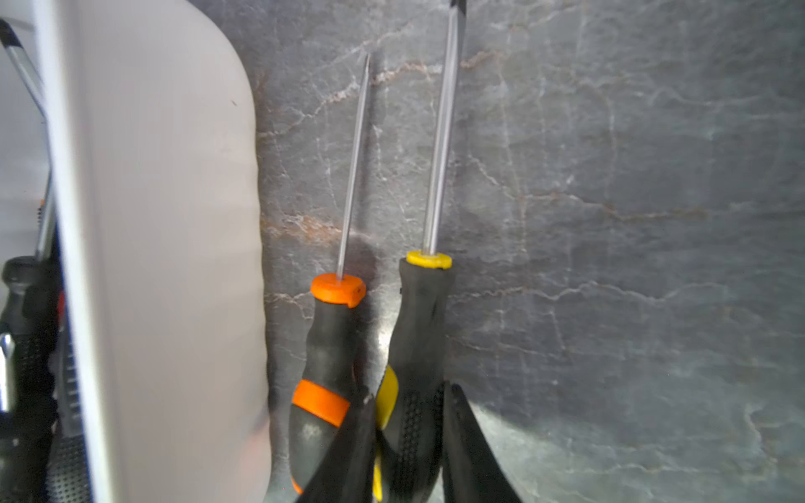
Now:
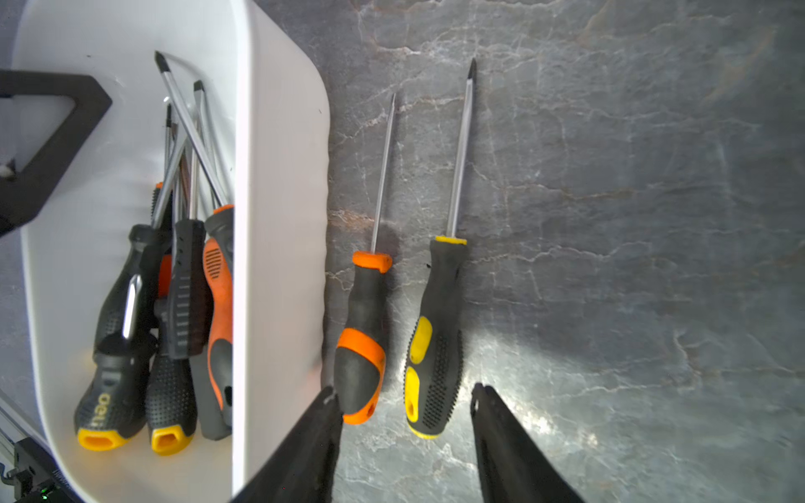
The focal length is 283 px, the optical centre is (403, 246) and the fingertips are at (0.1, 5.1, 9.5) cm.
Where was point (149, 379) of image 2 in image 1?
[49, 454]
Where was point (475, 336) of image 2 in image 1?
[472, 389]
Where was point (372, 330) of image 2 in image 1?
[338, 383]
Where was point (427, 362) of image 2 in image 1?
[392, 428]
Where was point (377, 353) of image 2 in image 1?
[343, 413]
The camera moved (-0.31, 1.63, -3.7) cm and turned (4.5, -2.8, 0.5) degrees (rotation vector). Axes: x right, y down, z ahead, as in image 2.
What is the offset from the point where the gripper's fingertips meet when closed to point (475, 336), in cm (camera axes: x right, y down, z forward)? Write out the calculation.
Match in image 1: (472, 389)
Lens distortion: small
With the camera's turn undone = (472, 389) rotated by (-4.5, 2.8, -0.5) degrees = (492, 420)
Shift in y = 420 - 336 = 84 px
Pixels from centre = 420 - 246 = 174 px
Depth = (focal length * move down - pixels from centre * move ahead) / shift = (283 * 1.63 - 174 * (-3.7)) / 84 = (461.29 - (-643.8)) / 84 = 1105.09 / 84 = 13.2 cm
Right of the camera ~ 3.3 cm
Down from the camera ~ 3.9 cm
From the fingertips = (right, down, depth) - fingertips = (3.3, 3.9, 13.2) - (0.1, 5.1, 9.5) = (3.2, -1.2, 3.7) cm
If I closed now, would that point be between the fingertips? no
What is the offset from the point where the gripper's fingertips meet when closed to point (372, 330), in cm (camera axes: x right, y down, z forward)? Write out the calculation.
Match in image 1: (338, 383)
Lens distortion: small
With the camera's turn undone = (338, 383) rotated by (-4.5, 2.8, -0.5) degrees = (351, 411)
Shift in y = 411 - 330 = 81 px
Pixels from centre = 411 - 246 = 165 px
Depth = (focal length * move down - pixels from centre * move ahead) / shift = (283 * 1.63 - 165 * (-3.7)) / 81 = (461.29 - (-610.5)) / 81 = 1071.79 / 81 = 13.2 cm
Right of the camera ~ -1.4 cm
Down from the camera ~ 3.7 cm
From the fingertips = (right, down, depth) - fingertips = (-1.4, 3.7, 13.2) - (0.1, 5.1, 9.5) = (-1.5, -1.4, 3.7) cm
If I closed now, would that point be between the fingertips? no
